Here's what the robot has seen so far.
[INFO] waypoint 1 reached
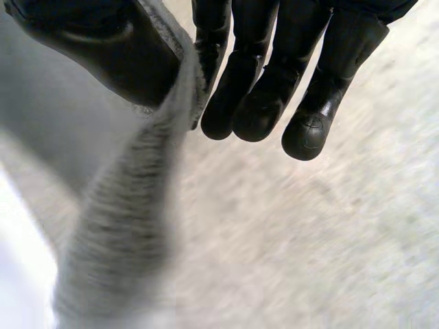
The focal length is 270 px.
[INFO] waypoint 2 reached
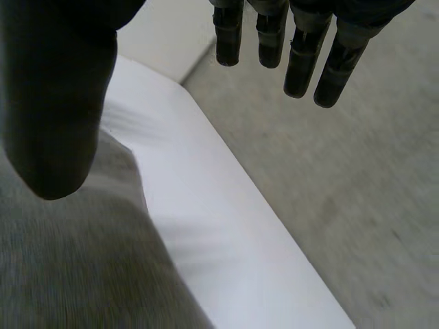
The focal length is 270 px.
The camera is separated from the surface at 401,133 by 0.510 meters.
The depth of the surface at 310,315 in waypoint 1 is 0.530 meters.
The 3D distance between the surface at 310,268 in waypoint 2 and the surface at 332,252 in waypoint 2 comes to 0.056 meters.
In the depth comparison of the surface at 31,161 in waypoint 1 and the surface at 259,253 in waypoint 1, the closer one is the surface at 259,253 in waypoint 1.
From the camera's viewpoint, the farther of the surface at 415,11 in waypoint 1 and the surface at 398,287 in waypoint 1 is the surface at 415,11 in waypoint 1.
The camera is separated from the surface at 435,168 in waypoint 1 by 0.542 meters.
